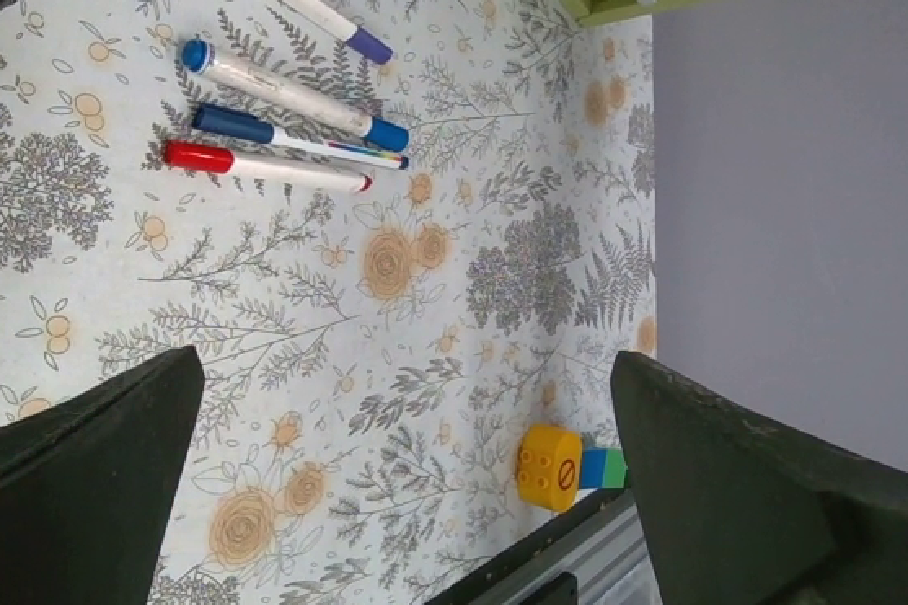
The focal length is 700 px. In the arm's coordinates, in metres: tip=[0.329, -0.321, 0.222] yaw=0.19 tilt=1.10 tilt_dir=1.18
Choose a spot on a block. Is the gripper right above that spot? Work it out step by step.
Block: pixel (550, 449)
Spot straight below the gripper: (42, 310)
Offset right in the picture ≈ 0.352 m
Offset up in the picture ≈ -0.125 m
Picture right, in the arm's axes = (cos(yaw), sin(yaw)) = (cos(0.19), sin(0.19)) = (0.982, 0.189)
Picture up, in the arm's axes = (-sin(yaw), cos(yaw)) = (-0.189, 0.982)
Move = offset right × picture right + offset up × picture up = 0.352 × (0.982, 0.189) + (-0.125) × (-0.189, 0.982) = (0.369, -0.056) m
Goal = tip + move = (0.329, -0.321) + (0.369, -0.056) = (0.698, -0.377) m
Length of the move = √(0.369² + (-0.056)²) = 0.373 m
Lined up (within 0.02 m)? 0.373 ≥ 0.02, so no
